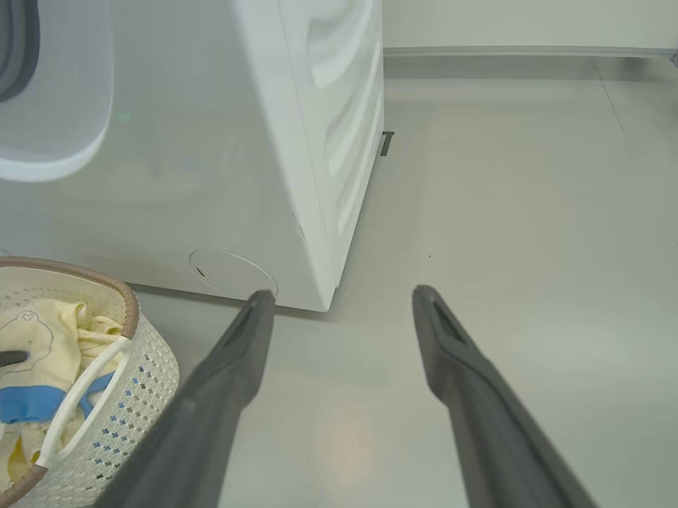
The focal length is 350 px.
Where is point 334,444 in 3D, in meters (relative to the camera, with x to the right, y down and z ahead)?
(-0.005, 0.198, 0.368)

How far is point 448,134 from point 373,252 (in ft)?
1.043

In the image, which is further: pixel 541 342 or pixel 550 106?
pixel 550 106

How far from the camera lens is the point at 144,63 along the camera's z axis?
20.8 cm

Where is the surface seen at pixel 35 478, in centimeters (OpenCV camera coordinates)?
(-21.5, 15.9, 24.3)

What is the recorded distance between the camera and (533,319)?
1.396 feet

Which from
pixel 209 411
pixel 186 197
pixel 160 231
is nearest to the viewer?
pixel 209 411

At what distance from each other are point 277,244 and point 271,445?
21.7cm

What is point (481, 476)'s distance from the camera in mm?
64

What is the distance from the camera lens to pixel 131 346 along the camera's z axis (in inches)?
12.47

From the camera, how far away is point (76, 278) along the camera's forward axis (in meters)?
0.391

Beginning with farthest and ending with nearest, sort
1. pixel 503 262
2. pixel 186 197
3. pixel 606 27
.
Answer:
pixel 606 27 > pixel 503 262 > pixel 186 197

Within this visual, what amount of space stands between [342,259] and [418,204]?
187 mm

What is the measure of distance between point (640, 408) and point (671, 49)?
2.388 feet

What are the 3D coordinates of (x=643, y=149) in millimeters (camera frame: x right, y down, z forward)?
(520, -178, 583)

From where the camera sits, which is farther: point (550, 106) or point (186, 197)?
point (550, 106)

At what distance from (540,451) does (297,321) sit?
0.415 metres

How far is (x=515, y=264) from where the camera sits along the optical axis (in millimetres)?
476

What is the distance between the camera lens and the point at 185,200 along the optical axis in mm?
309

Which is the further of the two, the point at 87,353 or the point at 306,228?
the point at 87,353

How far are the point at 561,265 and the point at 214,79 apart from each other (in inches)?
18.33

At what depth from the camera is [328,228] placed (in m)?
0.374

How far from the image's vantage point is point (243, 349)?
3.38 inches
